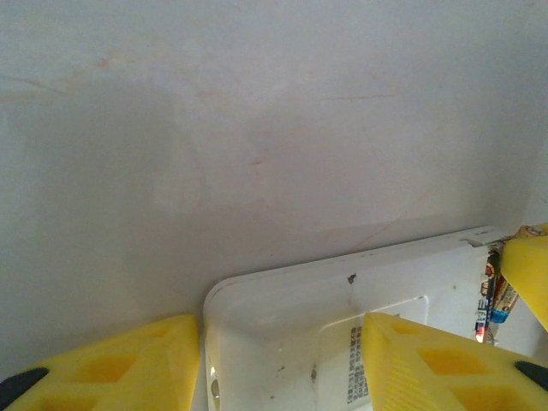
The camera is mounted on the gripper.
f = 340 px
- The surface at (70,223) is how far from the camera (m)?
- 0.07 metres
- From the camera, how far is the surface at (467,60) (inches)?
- 5 inches
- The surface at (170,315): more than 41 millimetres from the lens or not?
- Yes
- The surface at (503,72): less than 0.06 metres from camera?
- No
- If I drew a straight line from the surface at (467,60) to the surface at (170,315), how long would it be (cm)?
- 13 centimetres
